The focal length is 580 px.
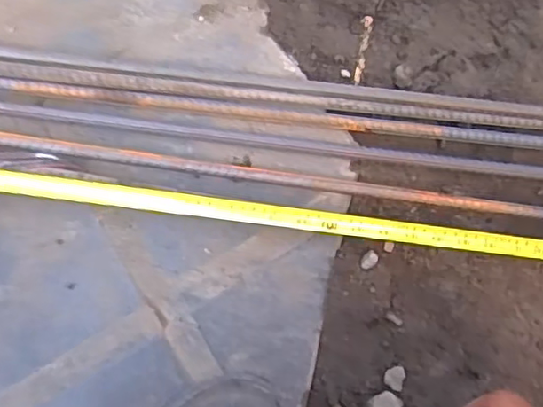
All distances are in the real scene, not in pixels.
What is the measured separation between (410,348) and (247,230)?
0.677ft

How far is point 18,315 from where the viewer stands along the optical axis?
0.545 meters

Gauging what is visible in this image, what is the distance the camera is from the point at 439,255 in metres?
0.589

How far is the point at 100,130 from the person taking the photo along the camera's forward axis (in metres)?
0.553

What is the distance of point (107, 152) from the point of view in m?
0.530

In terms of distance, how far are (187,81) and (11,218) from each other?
20.9 centimetres

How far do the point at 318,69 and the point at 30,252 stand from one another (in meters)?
0.334

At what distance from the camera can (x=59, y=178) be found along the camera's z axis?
52.2 centimetres

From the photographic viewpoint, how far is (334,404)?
57.4cm

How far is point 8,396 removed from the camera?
0.540 m

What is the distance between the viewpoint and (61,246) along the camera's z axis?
54.9 cm

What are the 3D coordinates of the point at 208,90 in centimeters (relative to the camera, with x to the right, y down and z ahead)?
(-6.0, -11.0, 54.8)

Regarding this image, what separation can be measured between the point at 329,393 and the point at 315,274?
0.384 ft

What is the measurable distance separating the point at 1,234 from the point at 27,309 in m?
0.074

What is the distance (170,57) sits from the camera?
0.562 m

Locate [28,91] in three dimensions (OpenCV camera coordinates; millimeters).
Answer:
(-226, -105, 535)

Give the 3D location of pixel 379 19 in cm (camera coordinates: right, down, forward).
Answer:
(11.6, -19.9, 60.8)

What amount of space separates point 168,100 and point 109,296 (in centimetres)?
19.2
